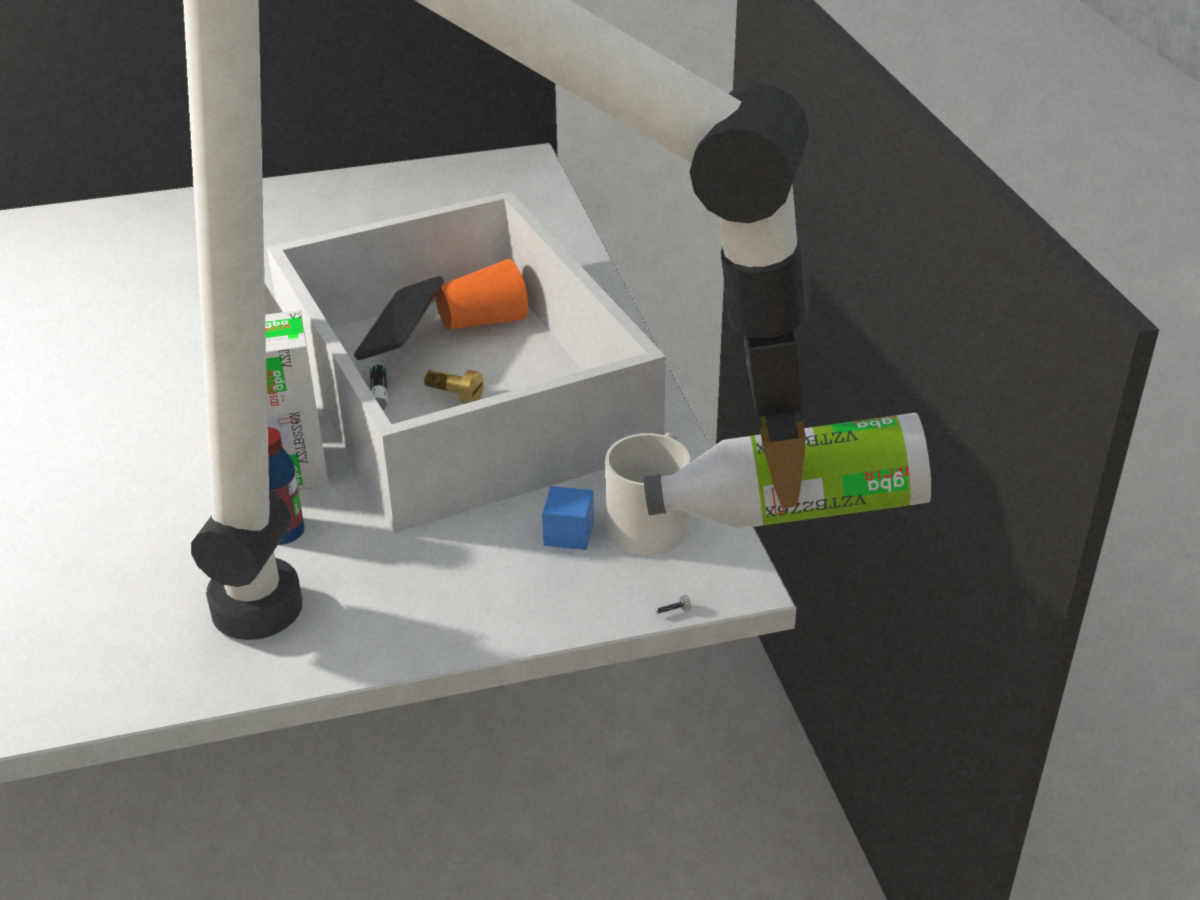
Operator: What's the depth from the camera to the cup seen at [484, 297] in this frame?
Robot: Roughly 1.68 meters
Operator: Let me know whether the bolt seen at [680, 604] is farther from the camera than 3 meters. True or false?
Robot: False
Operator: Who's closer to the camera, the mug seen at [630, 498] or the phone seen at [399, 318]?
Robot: The mug
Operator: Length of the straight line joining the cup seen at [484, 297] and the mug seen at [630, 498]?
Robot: Roughly 0.42 meters
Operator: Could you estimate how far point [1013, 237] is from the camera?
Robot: Roughly 1.42 meters
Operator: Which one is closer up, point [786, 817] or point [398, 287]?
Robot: Point [398, 287]
